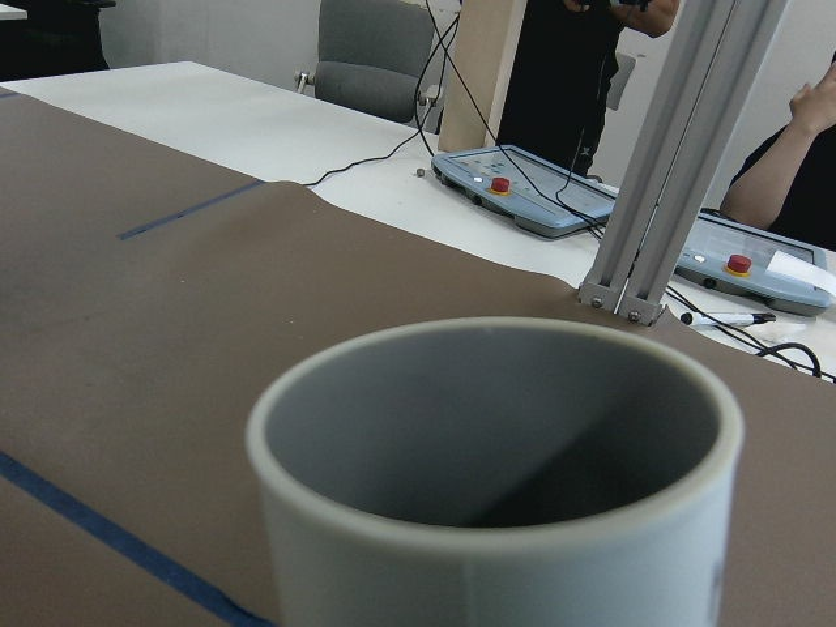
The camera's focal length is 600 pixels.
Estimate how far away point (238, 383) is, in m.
0.390
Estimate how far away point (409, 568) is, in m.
0.077
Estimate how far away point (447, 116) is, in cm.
116.4
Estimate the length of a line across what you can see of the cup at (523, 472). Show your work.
True span ≈ 7.4 cm
Opposite edges: (256, 472), (734, 472)
Span in the image = 734 - 256 = 478 px
